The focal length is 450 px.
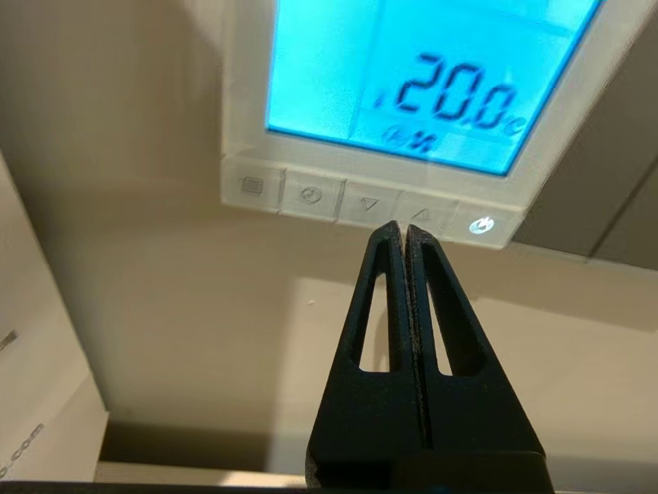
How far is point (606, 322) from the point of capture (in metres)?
0.18

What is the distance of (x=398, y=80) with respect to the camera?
0.332 feet

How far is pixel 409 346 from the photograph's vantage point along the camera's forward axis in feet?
0.28

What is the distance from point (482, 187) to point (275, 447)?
0.741 ft

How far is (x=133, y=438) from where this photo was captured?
0.891ft

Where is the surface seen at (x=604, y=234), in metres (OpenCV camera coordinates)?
(0.085, -0.004, 0.130)

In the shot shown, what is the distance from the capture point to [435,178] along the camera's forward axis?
11.8 cm

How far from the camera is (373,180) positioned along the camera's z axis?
0.12 metres

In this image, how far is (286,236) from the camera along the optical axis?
15.6 cm

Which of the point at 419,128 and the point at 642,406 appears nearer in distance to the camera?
the point at 419,128

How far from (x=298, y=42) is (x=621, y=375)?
223 millimetres

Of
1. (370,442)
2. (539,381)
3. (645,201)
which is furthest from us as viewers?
(539,381)

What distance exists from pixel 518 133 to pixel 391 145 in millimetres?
32

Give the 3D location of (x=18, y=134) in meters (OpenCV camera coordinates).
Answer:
(-0.088, -0.032, 0.134)

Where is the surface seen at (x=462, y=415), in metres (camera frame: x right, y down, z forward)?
(0.023, 0.028, 0.073)

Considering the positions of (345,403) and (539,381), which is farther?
(539,381)

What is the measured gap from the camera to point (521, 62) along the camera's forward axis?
0.10 metres

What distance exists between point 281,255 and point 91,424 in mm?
139

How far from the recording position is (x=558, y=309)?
0.18 meters

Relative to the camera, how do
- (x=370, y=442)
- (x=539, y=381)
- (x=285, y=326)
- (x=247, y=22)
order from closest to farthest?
(x=370, y=442) → (x=247, y=22) → (x=285, y=326) → (x=539, y=381)

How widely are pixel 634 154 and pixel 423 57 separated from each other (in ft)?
0.21

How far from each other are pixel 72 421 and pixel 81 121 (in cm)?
14.1

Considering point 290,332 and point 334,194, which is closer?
point 334,194
